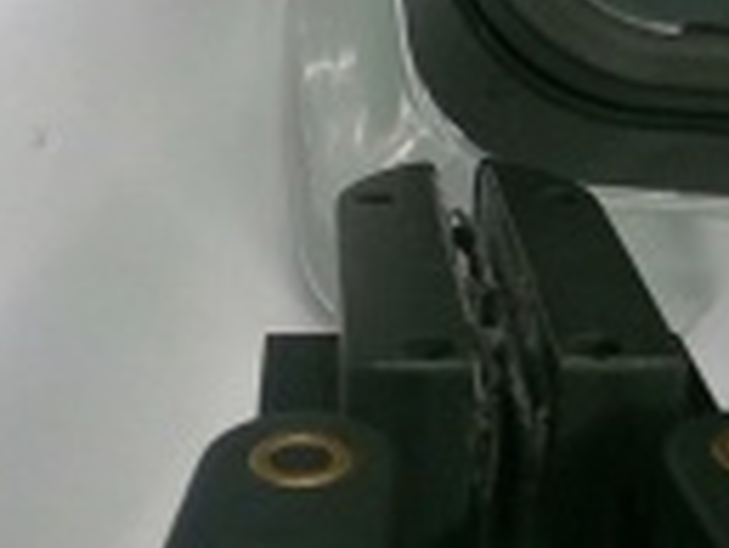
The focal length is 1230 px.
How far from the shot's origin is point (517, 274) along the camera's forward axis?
0.09 m

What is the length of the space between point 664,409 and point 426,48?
4.4 centimetres

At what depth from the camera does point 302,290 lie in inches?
7.47

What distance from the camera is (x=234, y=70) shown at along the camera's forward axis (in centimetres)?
19.9

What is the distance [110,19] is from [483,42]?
0.10m

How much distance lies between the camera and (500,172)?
0.346 feet

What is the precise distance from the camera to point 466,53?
111 millimetres

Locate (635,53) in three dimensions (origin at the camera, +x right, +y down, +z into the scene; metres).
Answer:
(0.025, -0.020, 0.113)

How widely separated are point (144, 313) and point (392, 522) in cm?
11.8

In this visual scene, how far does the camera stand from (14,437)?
17.1cm

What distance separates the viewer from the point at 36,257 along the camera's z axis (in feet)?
0.59

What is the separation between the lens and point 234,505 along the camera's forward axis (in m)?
0.07

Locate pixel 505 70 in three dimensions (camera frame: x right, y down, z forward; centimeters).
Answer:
(1.2, -1.8, 10.9)

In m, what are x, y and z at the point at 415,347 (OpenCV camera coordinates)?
(0.003, 0.005, 0.083)

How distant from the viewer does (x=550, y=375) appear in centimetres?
8.1

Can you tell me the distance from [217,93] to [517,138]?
9.8 cm
